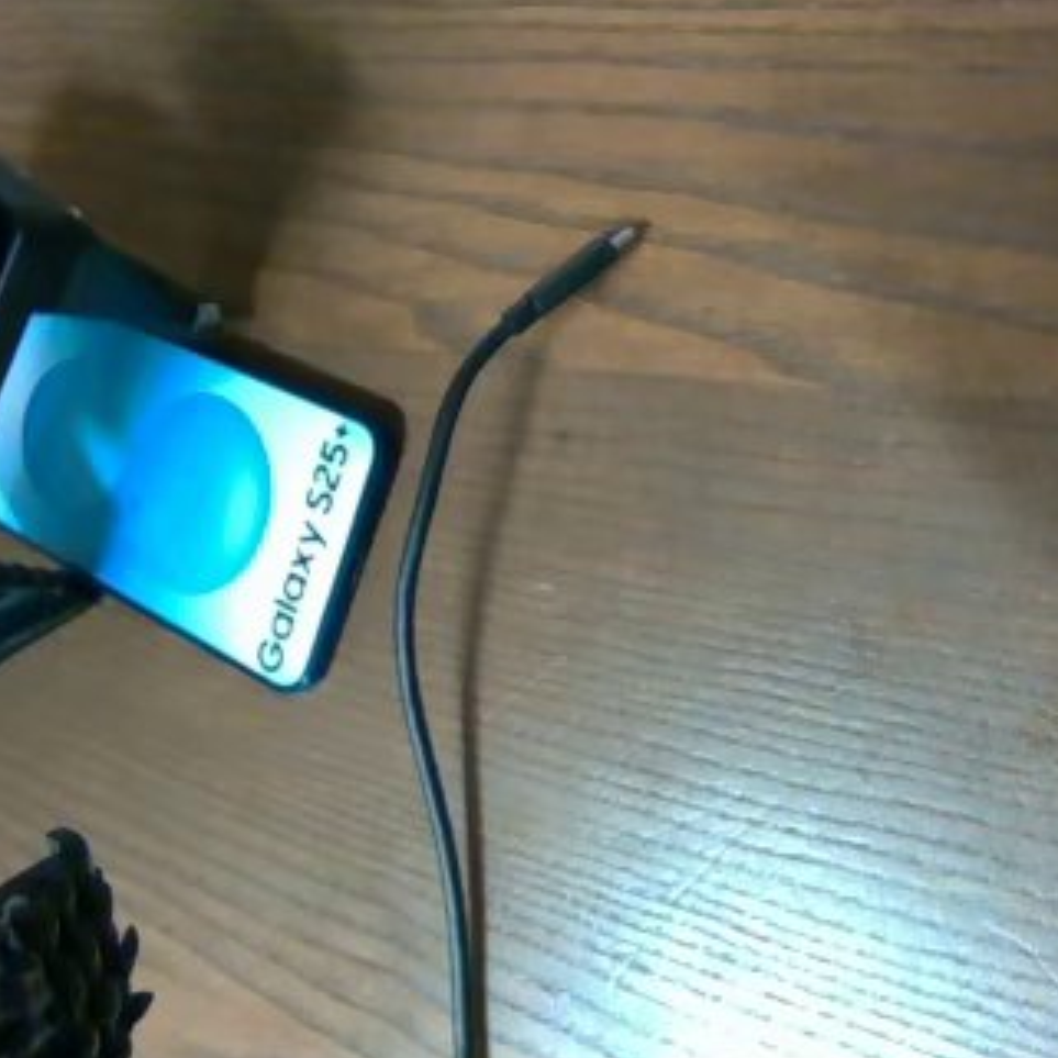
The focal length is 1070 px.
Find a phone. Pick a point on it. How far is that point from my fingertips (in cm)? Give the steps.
Where the fingertips would meet: pixel (607, 918), depth ≈ 9.5 cm
Phone: pixel (176, 466), depth ≈ 29.1 cm
Ahead = object depth - fingertip depth = 29.1 - 9.5 = 19.6 cm
Right of the fingertips ≈ -11.8 cm
Down from the fingertips ≈ -5.1 cm
Straight-line distance = √(ahead² + right² + down²) = √(19.6² + (-11.8)² + (-5.1)²) = 23.4 cm
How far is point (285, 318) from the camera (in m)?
0.291
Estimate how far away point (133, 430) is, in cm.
29.7
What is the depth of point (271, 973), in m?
0.278
